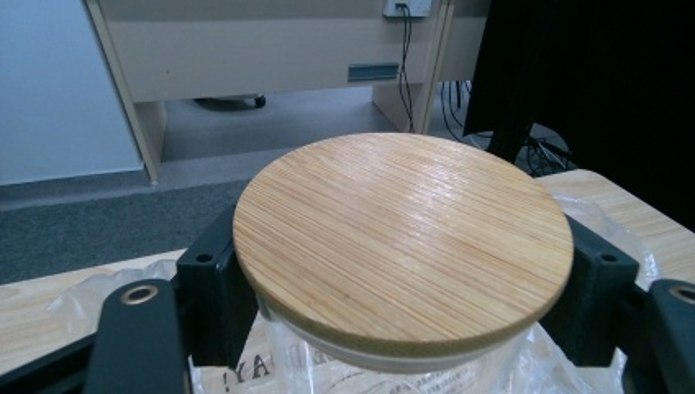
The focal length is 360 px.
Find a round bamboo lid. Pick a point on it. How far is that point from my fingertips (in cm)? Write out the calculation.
Where the fingertips would meet: at (378, 220), depth: about 11.4 cm
Round bamboo lid: at (404, 237), depth: about 7.0 cm
Forward = object depth - fingertip depth = 7.0 - 11.4 = -4.4 cm
Right of the fingertips: about 0.1 cm
Down from the fingertips: about 0.0 cm
Distance = sqrt(forward^2 + right^2 + down^2) = sqrt((-4.4)^2 + 0.1^2 + 0.0^2) = 4.4 cm
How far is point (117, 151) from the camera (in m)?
1.306
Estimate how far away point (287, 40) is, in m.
1.277
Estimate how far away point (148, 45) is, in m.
1.148
